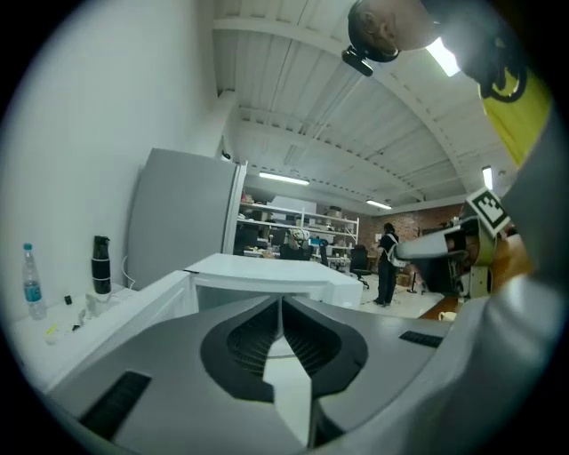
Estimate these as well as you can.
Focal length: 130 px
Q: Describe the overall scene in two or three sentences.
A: This is a wide fisheye view of a large indoor workspace with a curved white ceiling and strip lights. Shelves full of items stand in the background near a person in dark clothes, and part of another person's face shows at the top. A gripper is in the foreground, with a white surface holding a few small items on the left.
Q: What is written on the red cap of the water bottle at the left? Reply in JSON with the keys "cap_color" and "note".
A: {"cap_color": "blue", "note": "The cap is blue, not red, and no writing can be made out on it."}
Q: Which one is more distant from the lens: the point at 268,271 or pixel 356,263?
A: Pixel 356,263
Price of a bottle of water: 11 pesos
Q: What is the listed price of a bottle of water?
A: The bottle of water is listed at 11 pesos.
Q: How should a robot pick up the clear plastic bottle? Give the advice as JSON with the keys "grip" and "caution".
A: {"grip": "Close the fingers around the middle of the body and lift it straight up.", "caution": "Use light force, since thin plastic can crumple, and keep it upright."}
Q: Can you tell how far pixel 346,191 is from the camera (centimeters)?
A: 407cm
